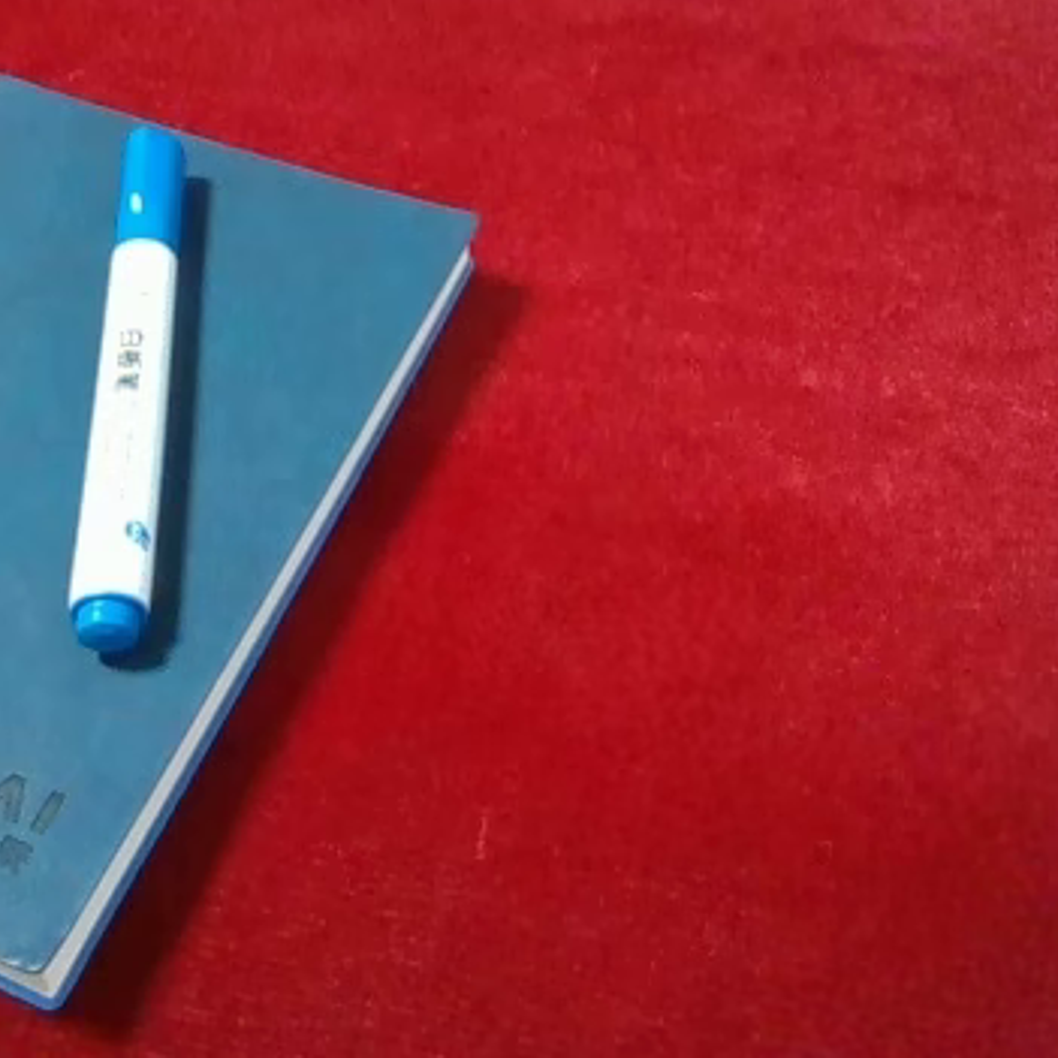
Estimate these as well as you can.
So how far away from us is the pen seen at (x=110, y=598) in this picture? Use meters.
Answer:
0.374 meters
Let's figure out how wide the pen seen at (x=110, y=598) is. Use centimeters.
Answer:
1.6 centimeters
